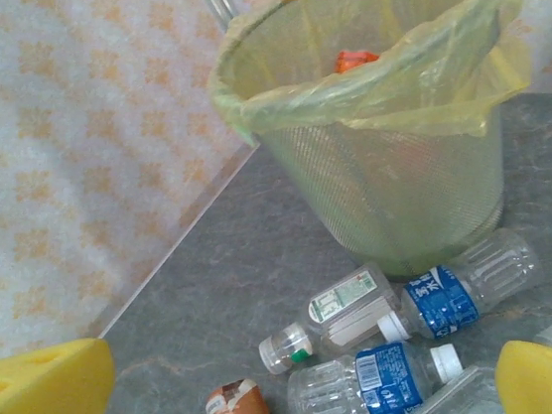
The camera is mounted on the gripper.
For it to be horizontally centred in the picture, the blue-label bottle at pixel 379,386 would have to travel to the left.
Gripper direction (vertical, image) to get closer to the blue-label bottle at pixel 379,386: down.
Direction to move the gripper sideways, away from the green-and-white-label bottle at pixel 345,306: left.
